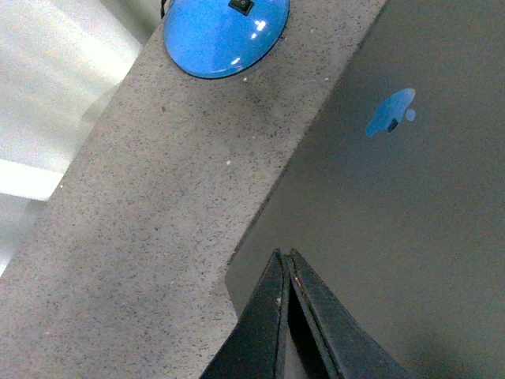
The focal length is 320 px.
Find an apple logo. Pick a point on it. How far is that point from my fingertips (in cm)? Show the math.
Where the fingertips would meet: at (279, 260), depth ≈ 10.2 cm
Apple logo: at (390, 113), depth ≈ 25.4 cm
Forward = object depth - fingertip depth = 25.4 - 10.2 = 15.2 cm
Right of the fingertips ≈ 10.4 cm
Down from the fingertips ≈ -8.7 cm
Distance = √(forward² + right² + down²) = √(15.2² + 10.4² + (-8.7)²) = 20.4 cm
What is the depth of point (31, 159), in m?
0.324
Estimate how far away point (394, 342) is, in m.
0.216
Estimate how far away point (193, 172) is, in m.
0.308
